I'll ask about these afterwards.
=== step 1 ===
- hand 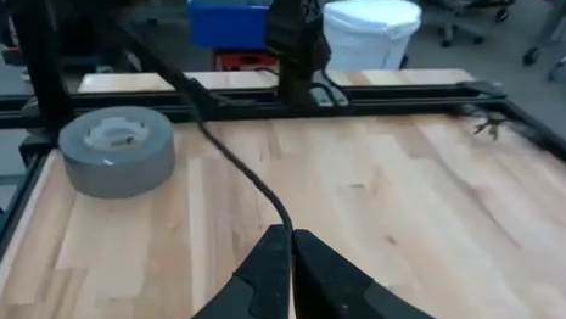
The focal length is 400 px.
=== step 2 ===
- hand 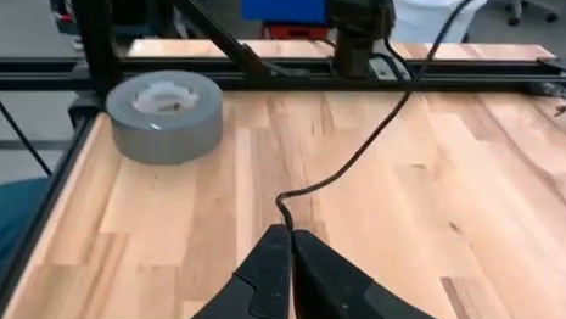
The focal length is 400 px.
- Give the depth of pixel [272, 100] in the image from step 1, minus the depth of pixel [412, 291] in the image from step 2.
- 12.4 inches
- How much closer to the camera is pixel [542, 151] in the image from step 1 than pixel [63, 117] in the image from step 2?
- 45.1 inches
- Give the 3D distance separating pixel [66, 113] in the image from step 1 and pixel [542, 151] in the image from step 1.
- about 27.7 inches
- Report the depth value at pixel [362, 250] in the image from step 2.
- about 14.5 inches
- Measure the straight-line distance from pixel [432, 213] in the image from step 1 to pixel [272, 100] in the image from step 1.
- about 12.1 inches
